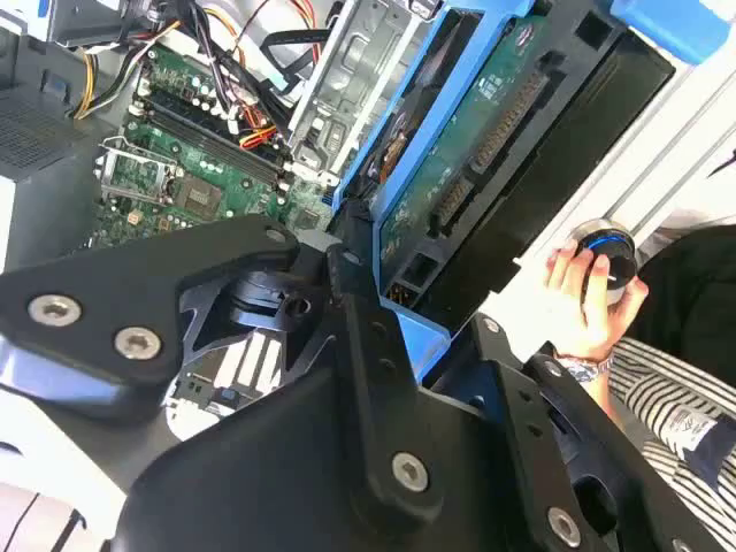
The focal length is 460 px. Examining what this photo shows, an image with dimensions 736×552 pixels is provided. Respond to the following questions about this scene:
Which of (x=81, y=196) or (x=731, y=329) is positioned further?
(x=731, y=329)

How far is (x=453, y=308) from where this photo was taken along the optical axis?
128mm

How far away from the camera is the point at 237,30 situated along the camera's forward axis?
405mm

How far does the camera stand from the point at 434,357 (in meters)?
0.123

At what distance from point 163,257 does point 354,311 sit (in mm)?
37

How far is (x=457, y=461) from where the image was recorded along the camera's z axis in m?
0.077

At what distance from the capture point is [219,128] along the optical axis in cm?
41.9

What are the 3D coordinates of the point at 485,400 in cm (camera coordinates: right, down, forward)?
(2.5, 2.6, 9.5)

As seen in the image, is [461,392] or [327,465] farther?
[461,392]

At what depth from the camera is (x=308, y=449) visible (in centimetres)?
6.6

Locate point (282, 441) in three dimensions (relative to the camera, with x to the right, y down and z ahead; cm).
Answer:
(-1.2, 2.4, 6.5)

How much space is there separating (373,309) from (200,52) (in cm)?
40.2

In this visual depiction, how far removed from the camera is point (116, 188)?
1.476 ft

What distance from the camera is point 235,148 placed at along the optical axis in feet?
1.422

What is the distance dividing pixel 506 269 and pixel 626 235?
435mm

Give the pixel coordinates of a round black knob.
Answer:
(604, 248)

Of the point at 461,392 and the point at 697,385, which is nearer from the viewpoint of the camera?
the point at 461,392

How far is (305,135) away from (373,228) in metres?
0.180
